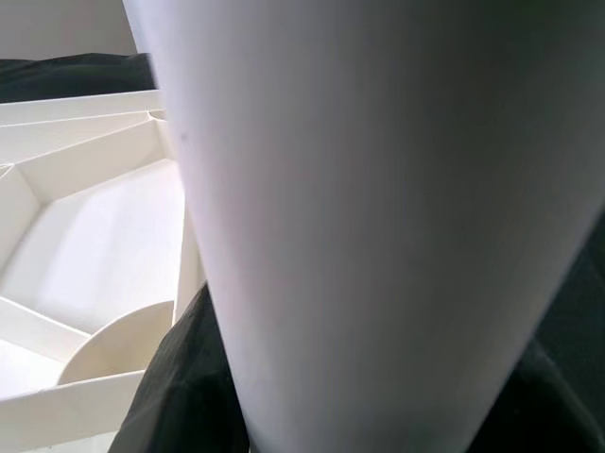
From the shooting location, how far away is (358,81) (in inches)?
1.52

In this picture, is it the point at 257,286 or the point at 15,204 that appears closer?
the point at 257,286

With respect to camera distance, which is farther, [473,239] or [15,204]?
[15,204]

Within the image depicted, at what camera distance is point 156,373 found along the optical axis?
6.1 cm

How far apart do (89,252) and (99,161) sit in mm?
99

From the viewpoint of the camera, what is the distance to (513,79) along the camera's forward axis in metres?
0.038

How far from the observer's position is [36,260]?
217 mm

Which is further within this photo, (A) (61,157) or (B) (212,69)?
(A) (61,157)

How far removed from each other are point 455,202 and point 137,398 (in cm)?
5.6

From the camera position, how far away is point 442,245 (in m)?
0.046

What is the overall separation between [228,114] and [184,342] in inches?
1.50

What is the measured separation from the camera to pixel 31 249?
8.88 inches

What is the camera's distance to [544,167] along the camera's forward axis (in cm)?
4.4

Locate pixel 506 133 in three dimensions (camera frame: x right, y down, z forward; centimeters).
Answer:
(2.2, -1.0, 4.0)

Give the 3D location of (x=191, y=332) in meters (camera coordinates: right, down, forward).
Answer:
(-0.018, 0.018, 0.063)

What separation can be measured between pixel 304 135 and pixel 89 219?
25.2cm

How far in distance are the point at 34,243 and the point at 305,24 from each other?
25.7 centimetres

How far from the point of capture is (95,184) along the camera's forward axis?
0.946 feet

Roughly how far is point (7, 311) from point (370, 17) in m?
0.202

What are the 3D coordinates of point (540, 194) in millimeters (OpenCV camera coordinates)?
(29, -3, 45)

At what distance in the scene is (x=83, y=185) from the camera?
28.4 centimetres
